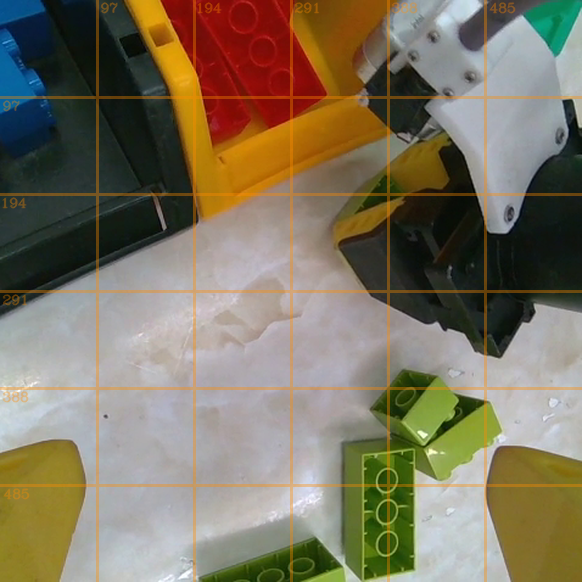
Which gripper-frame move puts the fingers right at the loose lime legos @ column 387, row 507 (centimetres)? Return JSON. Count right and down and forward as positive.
{"right_cm": 5.3, "down_cm": 13.5, "forward_cm": 10.4}
